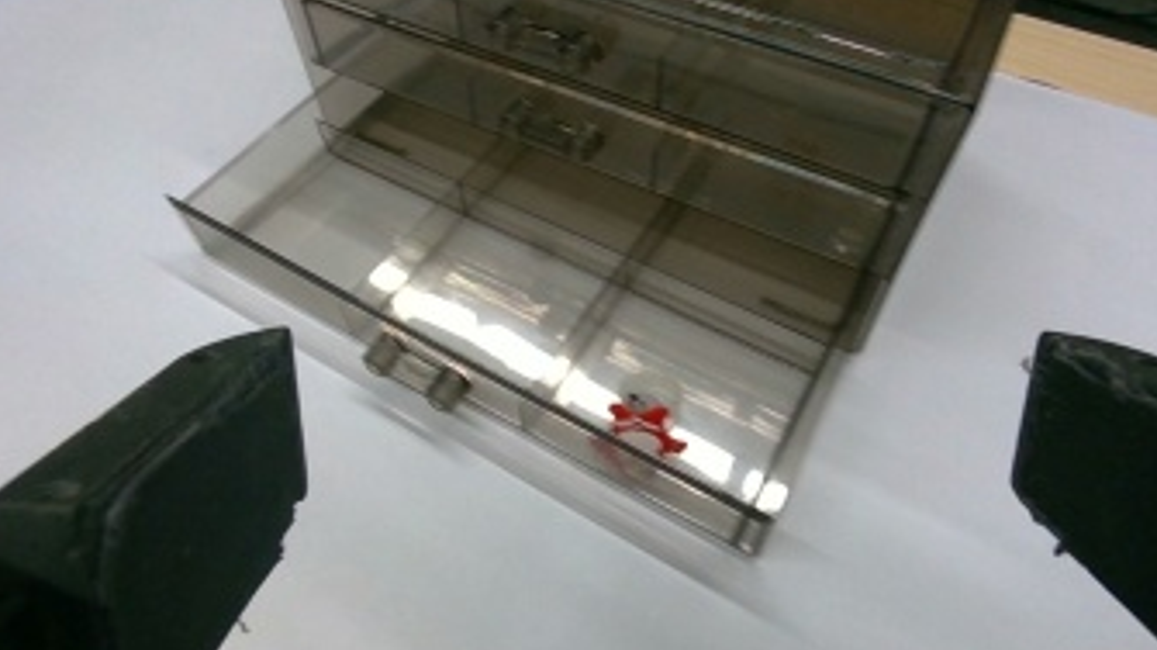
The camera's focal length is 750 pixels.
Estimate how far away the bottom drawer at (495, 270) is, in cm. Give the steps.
True span ~ 22.0 cm
Edges: (244, 156), (800, 409)
Apparent span = sqrt((800 - 244)**2 + (409 - 156)**2) = 611 px
Depth = focal length * true span / apparent span = 750 * 22.0 / 611 = 27.0 cm
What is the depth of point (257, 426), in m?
0.076
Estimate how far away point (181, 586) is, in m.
0.064
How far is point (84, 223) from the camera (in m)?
0.296
